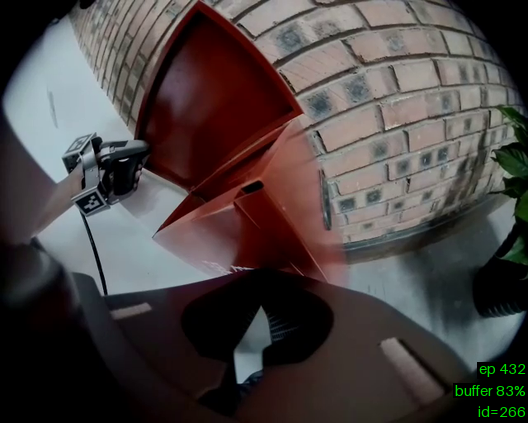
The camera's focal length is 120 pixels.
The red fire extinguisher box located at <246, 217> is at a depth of 5.9cm.
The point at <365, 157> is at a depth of 20.4cm.
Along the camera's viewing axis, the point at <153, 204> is 31.3cm out.
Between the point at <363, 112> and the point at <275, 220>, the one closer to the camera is the point at <275, 220>.
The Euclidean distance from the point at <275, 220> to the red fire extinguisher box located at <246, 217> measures 1.5cm.
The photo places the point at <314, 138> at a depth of 21.1cm.
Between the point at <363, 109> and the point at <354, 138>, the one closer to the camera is the point at <363, 109>.
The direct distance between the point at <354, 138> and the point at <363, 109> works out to 5.6cm.
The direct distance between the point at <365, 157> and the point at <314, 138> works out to 11.6cm.
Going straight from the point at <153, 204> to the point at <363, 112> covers 56.7cm.
